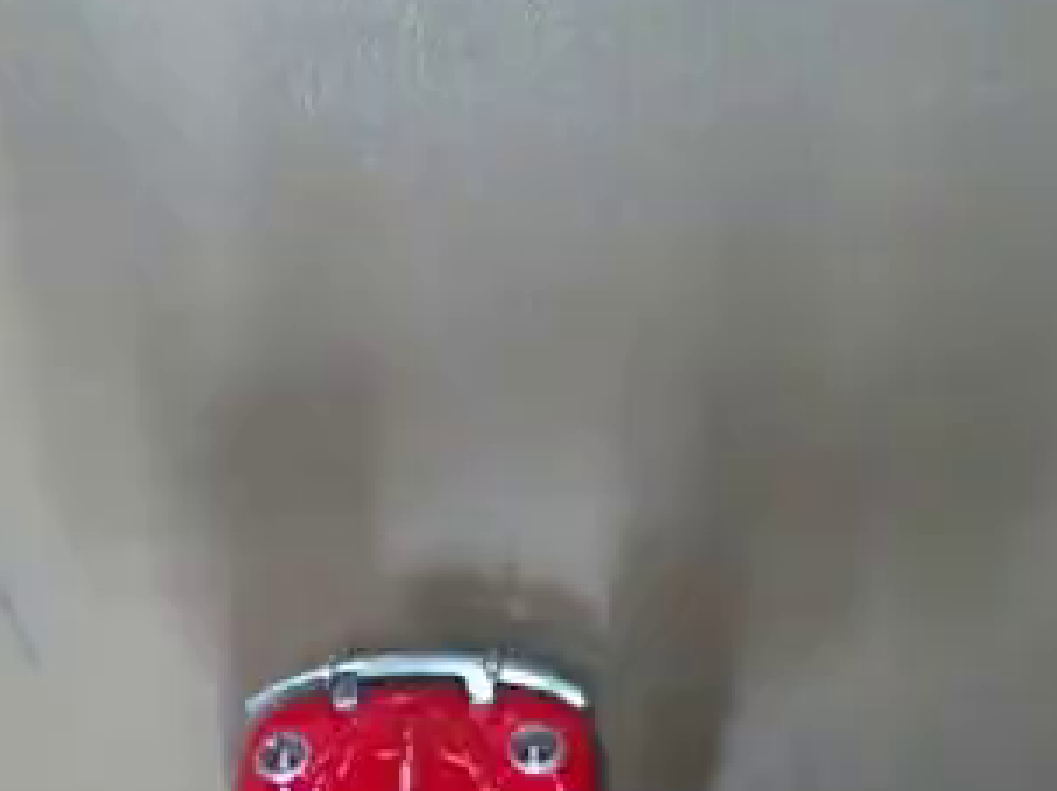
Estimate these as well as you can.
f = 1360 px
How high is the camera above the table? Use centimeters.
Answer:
16.4
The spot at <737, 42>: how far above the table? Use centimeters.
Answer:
0.0
